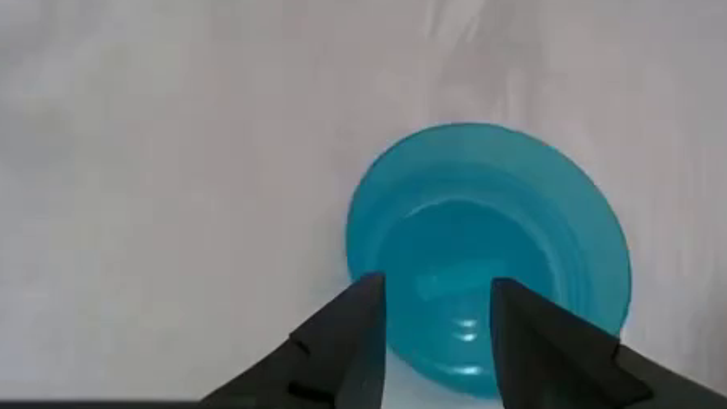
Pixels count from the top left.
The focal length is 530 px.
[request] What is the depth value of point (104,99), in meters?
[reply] 0.301
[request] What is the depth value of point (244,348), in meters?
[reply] 0.239
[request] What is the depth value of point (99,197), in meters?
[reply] 0.270
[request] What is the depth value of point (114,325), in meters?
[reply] 0.239
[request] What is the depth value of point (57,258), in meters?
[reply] 0.252
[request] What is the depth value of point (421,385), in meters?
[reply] 0.238
